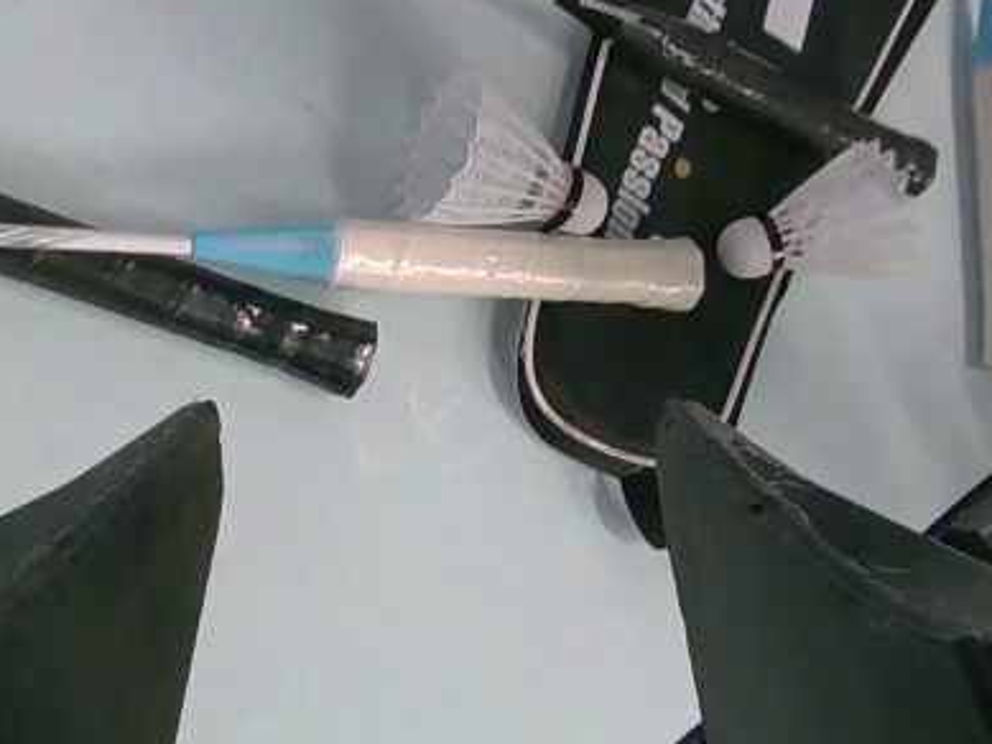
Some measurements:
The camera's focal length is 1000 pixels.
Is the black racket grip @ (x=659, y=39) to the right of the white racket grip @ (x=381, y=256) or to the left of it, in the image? right
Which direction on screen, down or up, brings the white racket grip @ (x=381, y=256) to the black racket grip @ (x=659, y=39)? up
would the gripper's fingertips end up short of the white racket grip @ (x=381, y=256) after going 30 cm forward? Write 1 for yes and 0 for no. 0
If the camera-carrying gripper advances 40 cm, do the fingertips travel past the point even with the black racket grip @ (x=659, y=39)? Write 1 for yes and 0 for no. 1
